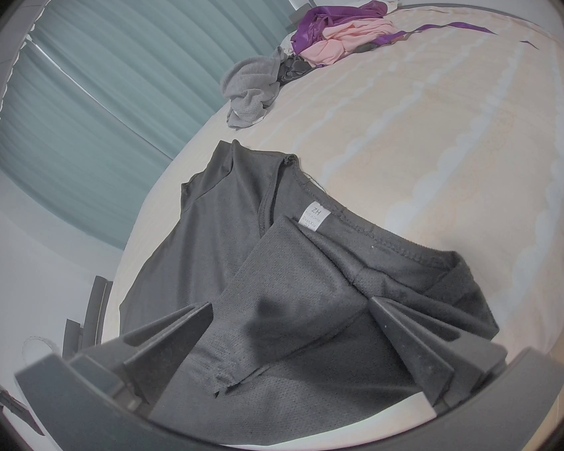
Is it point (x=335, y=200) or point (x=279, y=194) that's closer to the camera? point (x=335, y=200)
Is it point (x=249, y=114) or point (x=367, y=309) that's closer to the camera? point (x=367, y=309)
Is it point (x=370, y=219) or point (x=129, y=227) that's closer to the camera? point (x=370, y=219)
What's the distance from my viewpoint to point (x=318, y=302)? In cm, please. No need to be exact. 10
